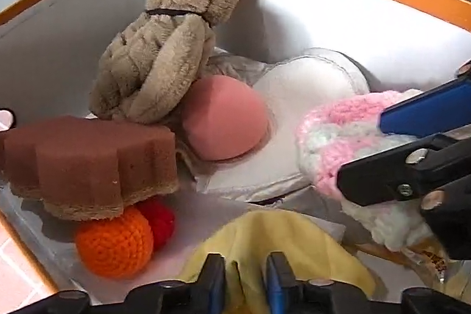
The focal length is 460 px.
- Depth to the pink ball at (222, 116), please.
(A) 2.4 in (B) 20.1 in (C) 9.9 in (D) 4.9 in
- (C)
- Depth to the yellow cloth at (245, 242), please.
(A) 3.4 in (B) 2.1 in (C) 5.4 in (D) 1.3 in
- (C)
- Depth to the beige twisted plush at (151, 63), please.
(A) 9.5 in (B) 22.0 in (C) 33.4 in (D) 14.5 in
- (A)
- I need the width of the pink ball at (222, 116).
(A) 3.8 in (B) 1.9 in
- (B)
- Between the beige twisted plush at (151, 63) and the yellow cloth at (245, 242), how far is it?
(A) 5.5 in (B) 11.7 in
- (A)
